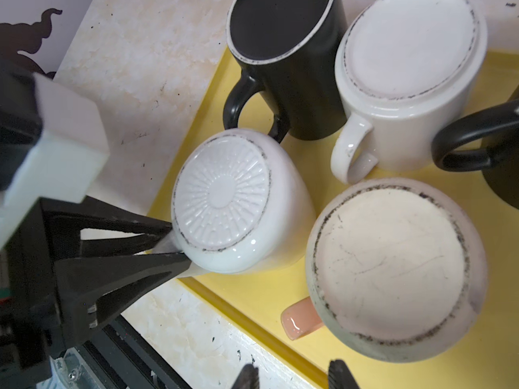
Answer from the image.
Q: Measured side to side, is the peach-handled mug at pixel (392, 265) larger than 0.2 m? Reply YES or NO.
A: NO.
